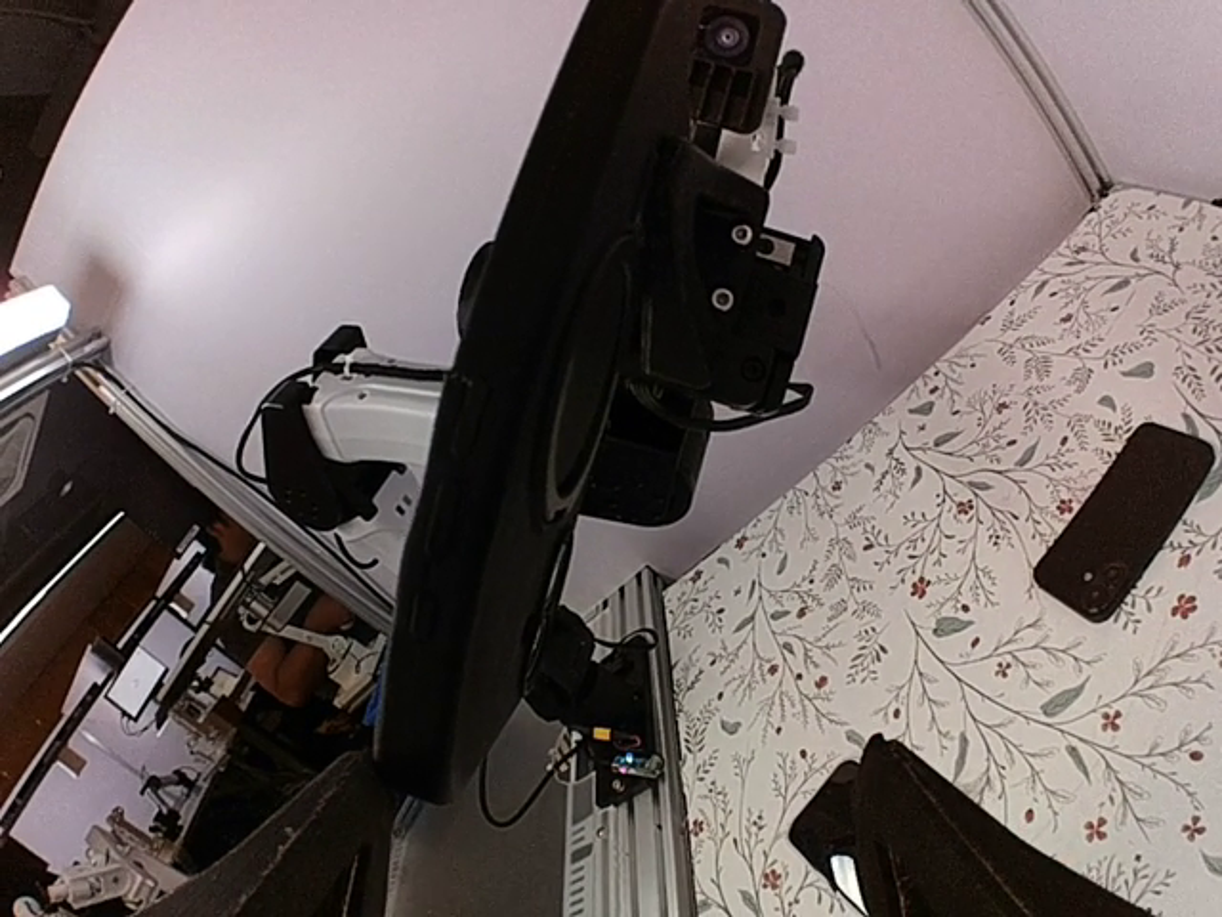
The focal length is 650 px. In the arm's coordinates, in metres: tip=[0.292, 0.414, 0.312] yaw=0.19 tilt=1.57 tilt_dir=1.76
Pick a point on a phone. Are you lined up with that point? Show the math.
Phone: at (1127, 522)
Spot straight below the gripper: below the picture
Gap right in the picture ~ 0.169 m
Gap up in the picture ~ 0.213 m
Picture right, in the arm's axes = (cos(yaw), sin(yaw)) = (cos(0.19), sin(0.19)) = (0.982, 0.189)
Picture up, in the arm's axes = (-sin(yaw), cos(yaw)) = (-0.189, 0.982)
Move = gap right * picture right + gap up * picture up = 0.169 * (0.982, 0.189) + 0.213 * (-0.189, 0.982) = (0.126, 0.241) m
Target = tip + move = (0.292, 0.414) + (0.126, 0.241) = (0.418, 0.655) m
Length of the move = sqrt(0.126**2 + 0.241**2) = 0.272 m
Lined up (within 0.02 m)? 0.272 >= 0.02, so no
